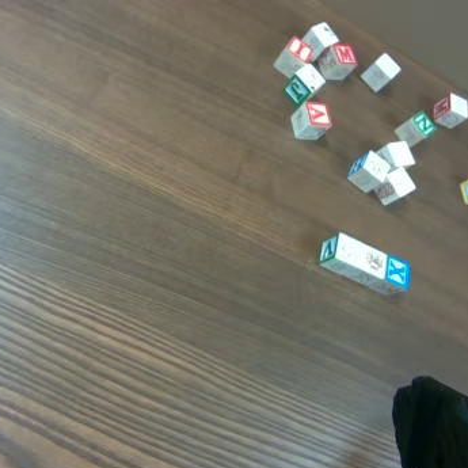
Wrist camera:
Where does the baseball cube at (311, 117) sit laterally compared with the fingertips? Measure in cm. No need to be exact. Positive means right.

13

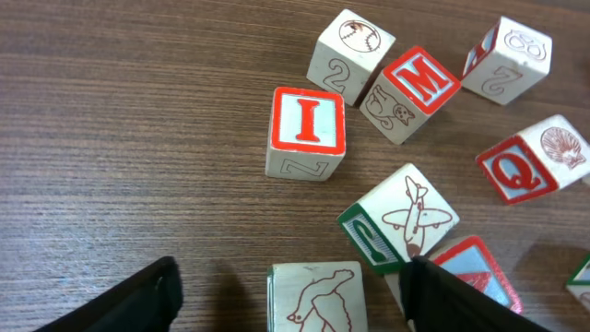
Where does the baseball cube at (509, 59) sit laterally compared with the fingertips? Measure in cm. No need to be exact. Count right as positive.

11

